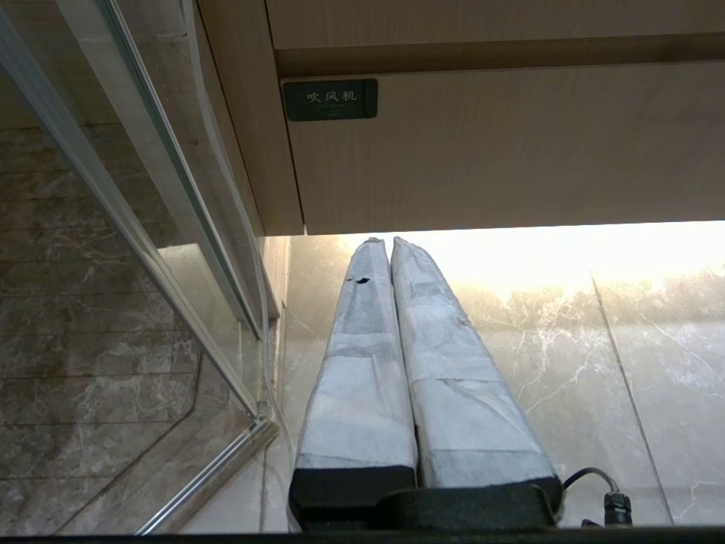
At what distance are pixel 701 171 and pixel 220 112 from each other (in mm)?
596

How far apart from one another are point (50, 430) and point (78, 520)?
0.466 ft

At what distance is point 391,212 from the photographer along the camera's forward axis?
666 millimetres

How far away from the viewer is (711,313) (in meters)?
0.838

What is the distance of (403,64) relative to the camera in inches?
19.17

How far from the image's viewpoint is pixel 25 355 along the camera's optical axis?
0.754 m

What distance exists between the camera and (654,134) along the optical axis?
1.891 ft

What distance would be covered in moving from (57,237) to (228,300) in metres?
0.479

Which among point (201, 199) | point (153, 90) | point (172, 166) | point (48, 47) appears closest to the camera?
point (48, 47)

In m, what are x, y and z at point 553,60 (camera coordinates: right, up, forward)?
(0.189, 0.210, 0.493)

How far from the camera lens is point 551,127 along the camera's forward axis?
1.837 ft

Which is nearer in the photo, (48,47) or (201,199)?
(48,47)

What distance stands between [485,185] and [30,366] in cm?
74.2

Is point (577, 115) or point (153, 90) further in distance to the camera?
point (577, 115)

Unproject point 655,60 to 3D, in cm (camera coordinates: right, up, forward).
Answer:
(29.3, 21.2, 49.9)

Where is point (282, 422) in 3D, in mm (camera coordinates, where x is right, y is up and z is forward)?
(-125, -232, 739)

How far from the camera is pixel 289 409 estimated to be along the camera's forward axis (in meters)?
0.754

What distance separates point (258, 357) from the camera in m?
0.760

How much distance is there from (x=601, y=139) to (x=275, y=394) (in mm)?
568

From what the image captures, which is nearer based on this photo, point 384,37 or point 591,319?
point 384,37

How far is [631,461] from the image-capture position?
70.8 centimetres

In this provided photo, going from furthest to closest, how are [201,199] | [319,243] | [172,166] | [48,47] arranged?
[319,243] → [201,199] → [172,166] → [48,47]

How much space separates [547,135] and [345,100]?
23.8 centimetres
